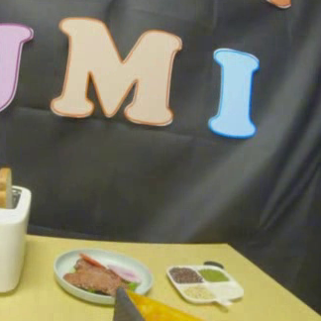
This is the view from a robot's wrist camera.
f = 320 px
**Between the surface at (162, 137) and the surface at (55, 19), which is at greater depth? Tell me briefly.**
Probably the surface at (162, 137).

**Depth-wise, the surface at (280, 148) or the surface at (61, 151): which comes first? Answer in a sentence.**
The surface at (61, 151) is nearer the lens.

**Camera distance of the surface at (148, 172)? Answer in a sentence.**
The surface at (148, 172) sits about 956 mm away.

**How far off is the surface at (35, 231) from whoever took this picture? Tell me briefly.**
Close to 872 mm.

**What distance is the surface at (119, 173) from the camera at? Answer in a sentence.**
I'd estimate 928 mm.

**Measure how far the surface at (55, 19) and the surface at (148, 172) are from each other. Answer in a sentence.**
It's about 566 mm.

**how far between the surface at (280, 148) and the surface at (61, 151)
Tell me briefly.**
Best guess: 711 mm.

